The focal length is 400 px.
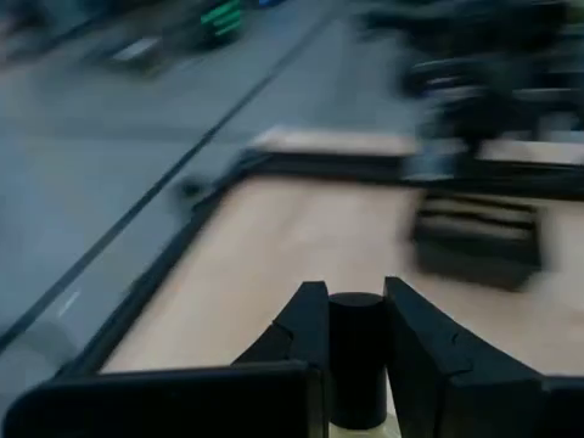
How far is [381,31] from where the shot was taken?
1053mm

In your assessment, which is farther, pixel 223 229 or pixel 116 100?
pixel 116 100

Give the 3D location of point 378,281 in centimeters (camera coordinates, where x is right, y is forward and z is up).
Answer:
(10.1, 45.1, -7.3)

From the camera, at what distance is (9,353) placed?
1.495 meters

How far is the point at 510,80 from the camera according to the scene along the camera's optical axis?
324 mm

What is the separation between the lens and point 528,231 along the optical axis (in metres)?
0.447

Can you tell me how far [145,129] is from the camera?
297.0cm

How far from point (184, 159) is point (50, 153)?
3.363 feet

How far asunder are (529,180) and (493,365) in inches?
22.37

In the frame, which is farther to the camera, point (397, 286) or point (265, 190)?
point (265, 190)

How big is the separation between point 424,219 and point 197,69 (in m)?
3.928

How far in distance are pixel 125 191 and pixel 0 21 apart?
12.166 ft

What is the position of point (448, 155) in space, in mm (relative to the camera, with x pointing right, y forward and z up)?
(237, 583, 97)

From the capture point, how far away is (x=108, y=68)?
168.63 inches

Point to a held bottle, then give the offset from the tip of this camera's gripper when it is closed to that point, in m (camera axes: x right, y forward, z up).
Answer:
[354, 358], offset (-0.003, -0.016, -0.013)

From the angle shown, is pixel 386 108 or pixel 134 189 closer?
pixel 134 189

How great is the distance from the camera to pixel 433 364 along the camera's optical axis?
0.198 feet

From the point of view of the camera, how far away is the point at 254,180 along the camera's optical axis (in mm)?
657
